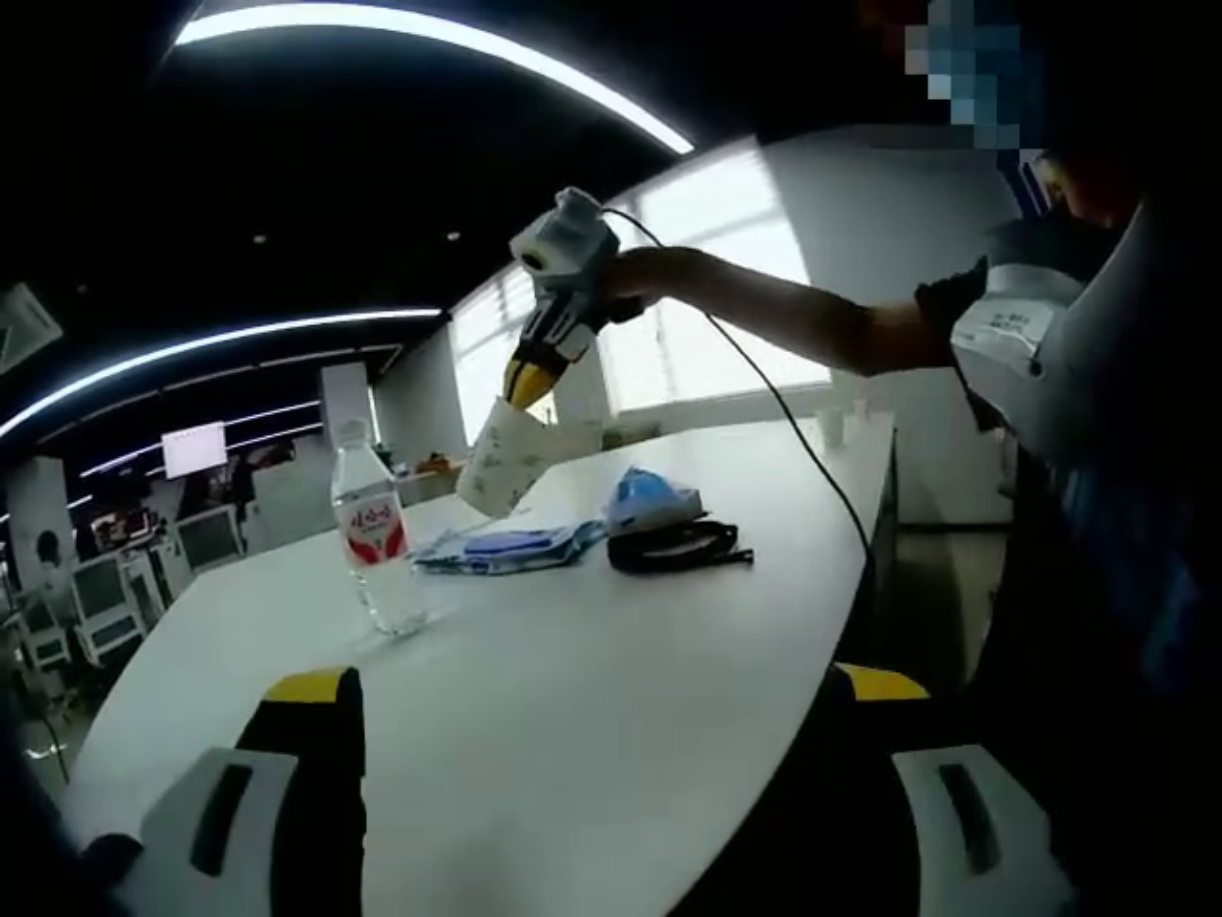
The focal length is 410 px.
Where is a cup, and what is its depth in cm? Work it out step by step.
Pixel: (499, 453)
Edge pixels: (484, 513), (532, 417)
Size in pixels = √((532 − 484)² + (513 − 417)²) = 107 px
Actual size ≈ 8.7 cm
Depth = focal length × actual size ÷ size in pixels = 410 × 8.7 ÷ 107 = 33.3 cm
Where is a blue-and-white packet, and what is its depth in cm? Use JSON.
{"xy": [503, 547], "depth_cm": 44.2}
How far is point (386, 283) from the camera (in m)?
3.689
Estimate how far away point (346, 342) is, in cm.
471.4
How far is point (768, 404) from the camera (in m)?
2.407
